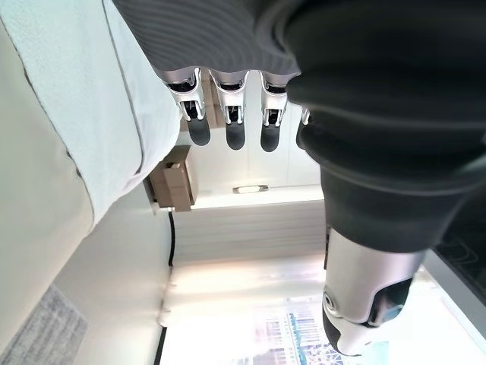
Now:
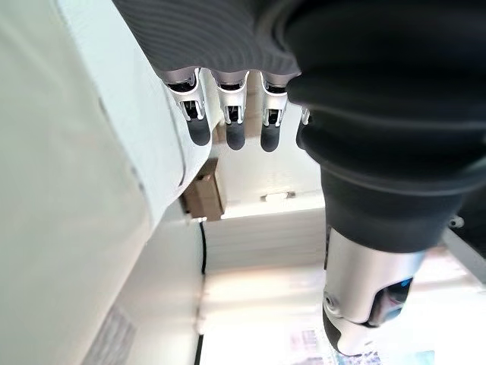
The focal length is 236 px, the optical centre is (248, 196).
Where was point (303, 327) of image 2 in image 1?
[268, 318]
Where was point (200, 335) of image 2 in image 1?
[164, 328]
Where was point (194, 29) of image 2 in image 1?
on the gripper
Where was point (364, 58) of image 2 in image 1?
on the gripper
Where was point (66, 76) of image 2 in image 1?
out of view
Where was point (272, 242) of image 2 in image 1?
[243, 235]
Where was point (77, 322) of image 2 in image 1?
out of view
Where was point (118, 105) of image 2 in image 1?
[50, 75]
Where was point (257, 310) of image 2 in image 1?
[224, 302]
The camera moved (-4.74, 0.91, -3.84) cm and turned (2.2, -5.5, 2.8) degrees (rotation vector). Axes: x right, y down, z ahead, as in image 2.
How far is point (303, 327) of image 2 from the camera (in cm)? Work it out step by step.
Same point in image 1: (268, 318)
Lens distortion: small
Corrected for the turn = (268, 318) rotated by (-2.2, 5.5, -2.8) degrees = (298, 330)
Shift in x = 298 - 303 = -5 px, too small to triangulate
Depth by eye ≈ 197.0 cm
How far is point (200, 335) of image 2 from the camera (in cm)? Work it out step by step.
Same point in image 1: (164, 328)
Lens distortion: small
Corrected for the turn = (164, 328) rotated by (-2.2, 5.5, -2.8) degrees = (194, 340)
Shift in x = 194 - 200 = -6 px, too small to triangulate
Depth by eye ≈ 200.3 cm
